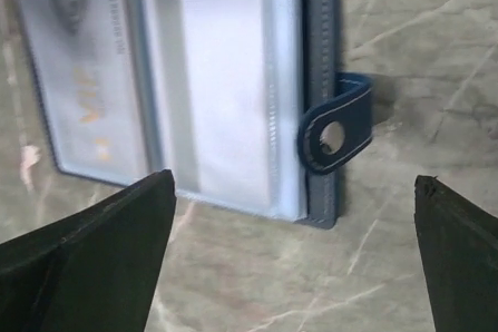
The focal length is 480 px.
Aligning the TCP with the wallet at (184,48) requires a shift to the left.
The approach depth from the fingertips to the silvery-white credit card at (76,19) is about three inches.
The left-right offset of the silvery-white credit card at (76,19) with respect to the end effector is four inches left.
